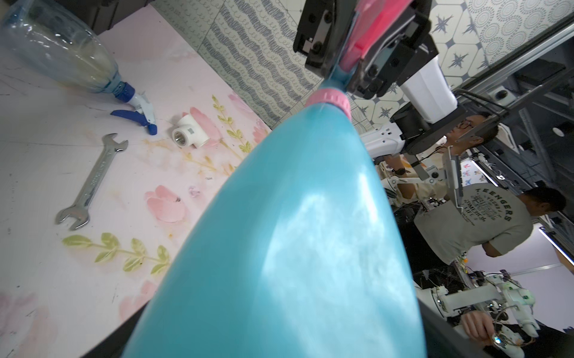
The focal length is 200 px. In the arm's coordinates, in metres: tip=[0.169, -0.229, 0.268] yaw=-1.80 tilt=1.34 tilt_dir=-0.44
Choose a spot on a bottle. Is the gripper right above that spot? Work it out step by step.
Bottle: pixel (44, 35)
Going straight down, the gripper lands at: (136, 348)
Gap right in the image ≈ -0.257 m
Gap up in the image ≈ 0.271 m
Image right, in the arm's axes = (cos(yaw), sin(yaw)) = (cos(-1.80), sin(-1.80)) = (-0.227, -0.974)
Image up, in the arm's axes = (-sin(yaw), cos(yaw)) = (0.974, -0.227)
Move = gap right × image right + gap up × image up = -0.257 × (-0.227, -0.974) + 0.271 × (0.974, -0.227) = (0.322, 0.189) m
Target = tip + move = (0.169, -0.229) + (0.322, 0.189) = (0.491, -0.040) m
Distance to move = √(0.322² + 0.189²) = 0.373 m
Lined up (within 0.02 m)? 0.373 ≥ 0.02, so no
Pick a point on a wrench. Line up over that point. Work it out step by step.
Wrench: pixel (76, 210)
Going straight down, the gripper lands at: (136, 348)
Gap right in the image ≈ -0.126 m
Gap up in the image ≈ 0.116 m
Image right, in the arm's axes = (cos(yaw), sin(yaw)) = (cos(-1.80), sin(-1.80)) = (-0.227, -0.974)
Image up, in the arm's axes = (-sin(yaw), cos(yaw)) = (0.974, -0.227)
Move = gap right × image right + gap up × image up = -0.126 × (-0.227, -0.974) + 0.116 × (0.974, -0.227) = (0.142, 0.096) m
Target = tip + move = (0.169, -0.229) + (0.142, 0.096) = (0.311, -0.133) m
Distance to move = √(0.142² + 0.096²) = 0.171 m
Lined up before the move (within 0.02 m)? 0.171 ≥ 0.02, so no
